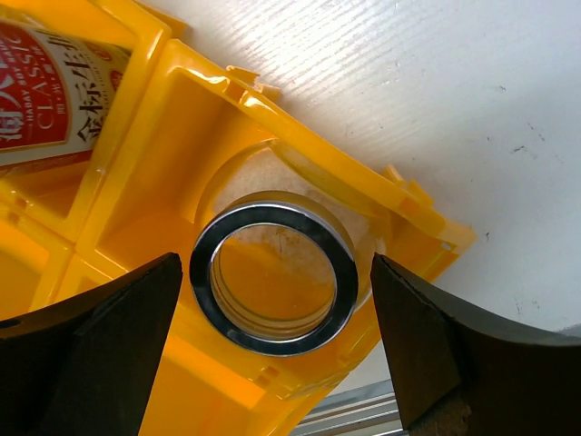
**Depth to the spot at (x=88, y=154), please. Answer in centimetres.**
17.7 cm

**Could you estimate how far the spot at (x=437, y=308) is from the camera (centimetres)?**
8.9 cm

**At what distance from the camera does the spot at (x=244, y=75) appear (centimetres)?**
15.8 cm

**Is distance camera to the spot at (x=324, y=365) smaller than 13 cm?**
no

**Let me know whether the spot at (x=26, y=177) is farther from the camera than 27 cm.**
no

